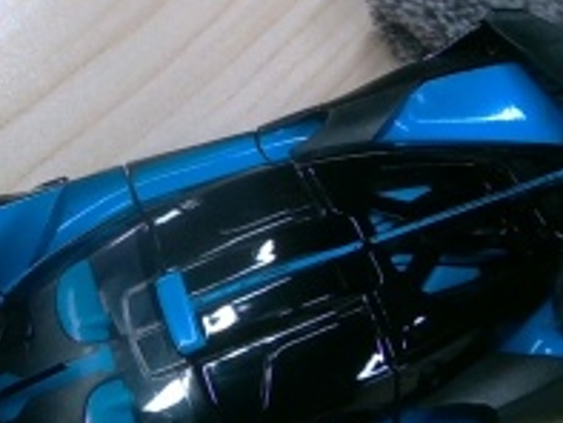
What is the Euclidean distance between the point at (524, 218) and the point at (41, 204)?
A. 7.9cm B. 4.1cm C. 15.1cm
A
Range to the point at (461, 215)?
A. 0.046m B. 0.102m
B
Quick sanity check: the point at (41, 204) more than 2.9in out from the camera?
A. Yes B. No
A
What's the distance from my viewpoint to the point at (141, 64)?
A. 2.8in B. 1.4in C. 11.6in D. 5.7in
D
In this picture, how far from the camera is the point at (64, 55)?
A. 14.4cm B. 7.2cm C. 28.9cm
A
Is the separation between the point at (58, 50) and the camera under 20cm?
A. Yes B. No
A
